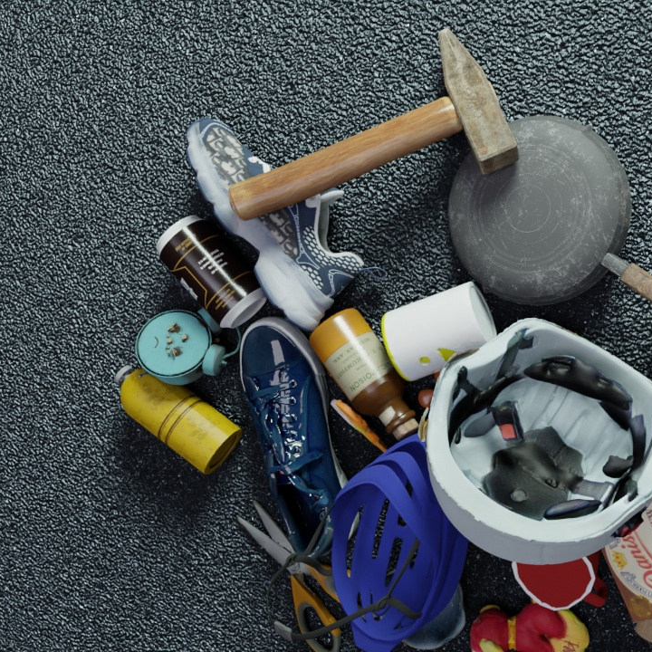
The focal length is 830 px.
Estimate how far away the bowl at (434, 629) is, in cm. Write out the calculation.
Edge pixels: (461, 586), (407, 645)
True size: about 9.6 cm
Size in pixels = sqrt((461 - 407)^2 + (645 - 586)^2) = 80 px
Distance from the camera = focal length * true size / size in pixels = 830 * 9.6 / 80 = 99.6 cm
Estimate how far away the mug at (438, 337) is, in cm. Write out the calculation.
Edge pixels: (386, 352), (491, 313)
True size: about 12.3 cm
Size in pixels = sqrt((491 - 386)^2 + (352 - 313)^2) = 112 px
Distance from the camera = focal length * true size / size in pixels = 830 * 12.3 / 112 = 91.2 cm
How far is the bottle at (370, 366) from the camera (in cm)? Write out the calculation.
Edge pixels: (328, 317), (407, 436)
True size: about 16.2 cm
Size in pixels = sqrt((407 - 328)^2 + (436 - 317)^2) = 143 px
Distance from the camera = focal length * true size / size in pixels = 830 * 16.2 / 143 = 94.0 cm
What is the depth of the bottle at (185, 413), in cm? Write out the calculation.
Edge pixels: (118, 371), (228, 456)
True size: about 17.2 cm
Size in pixels = sqrt((228 - 118)^2 + (456 - 371)^2) = 139 px
Distance from the camera = focal length * true size / size in pixels = 830 * 17.2 / 139 = 102.7 cm
